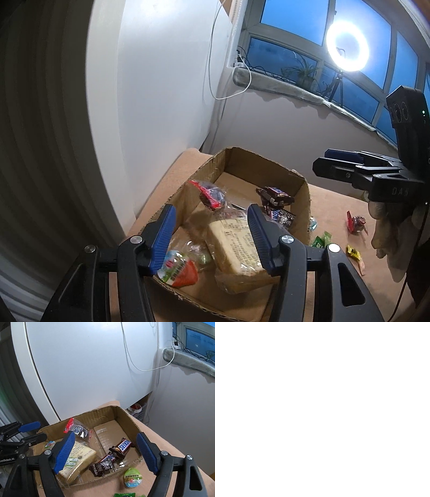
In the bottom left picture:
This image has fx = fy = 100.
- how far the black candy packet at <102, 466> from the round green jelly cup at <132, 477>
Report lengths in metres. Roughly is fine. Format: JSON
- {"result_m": 0.07}
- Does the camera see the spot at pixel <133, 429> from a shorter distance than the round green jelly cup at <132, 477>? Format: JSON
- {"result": false}
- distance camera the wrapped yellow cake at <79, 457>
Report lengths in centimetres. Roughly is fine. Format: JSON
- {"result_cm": 18}
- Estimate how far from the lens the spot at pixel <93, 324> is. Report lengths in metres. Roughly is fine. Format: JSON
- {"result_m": 0.21}
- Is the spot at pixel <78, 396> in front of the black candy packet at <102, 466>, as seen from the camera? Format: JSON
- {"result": false}
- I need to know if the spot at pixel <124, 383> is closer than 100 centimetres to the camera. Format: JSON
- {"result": true}
